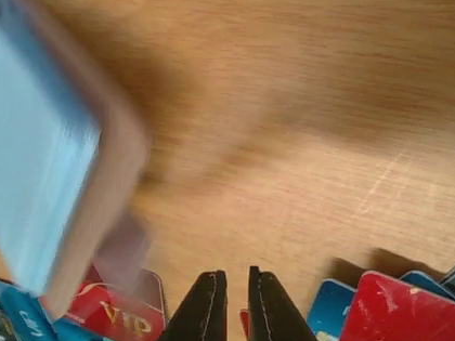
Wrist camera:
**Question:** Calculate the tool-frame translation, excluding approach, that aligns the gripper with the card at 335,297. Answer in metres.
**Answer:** right: 0.029 metres and down: 0.025 metres

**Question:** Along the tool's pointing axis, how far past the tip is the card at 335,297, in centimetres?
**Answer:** 2.3 centimetres

